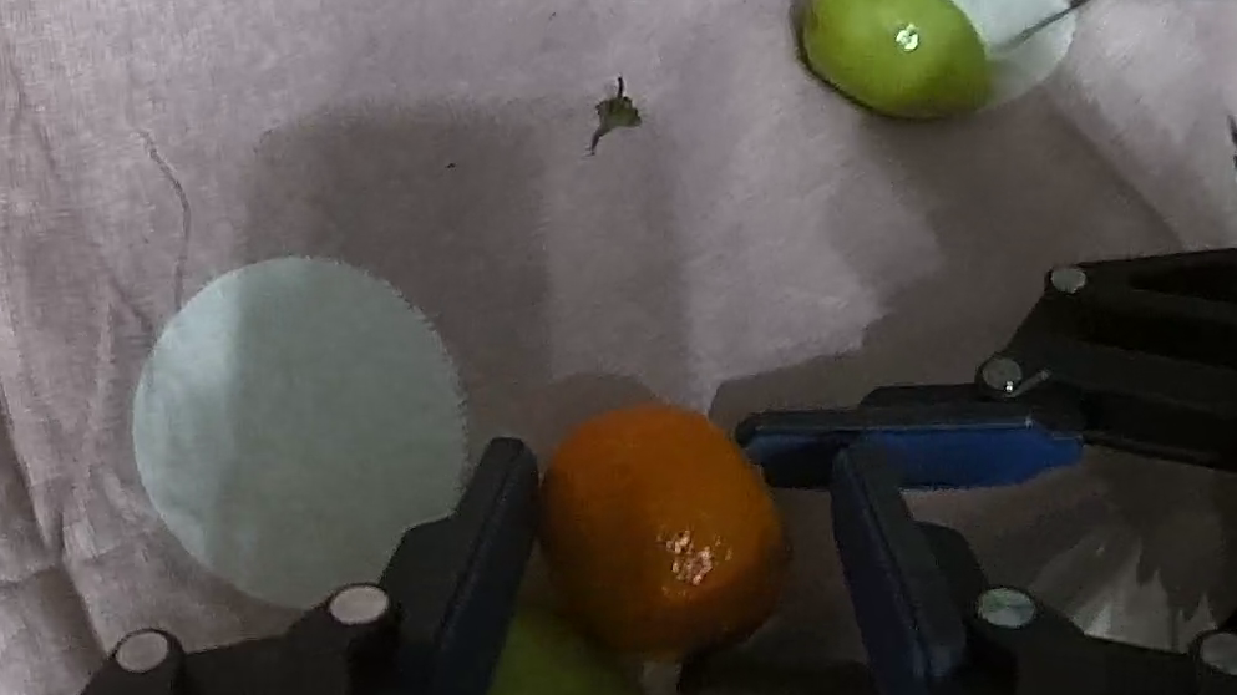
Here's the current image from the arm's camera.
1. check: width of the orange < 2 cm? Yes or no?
No
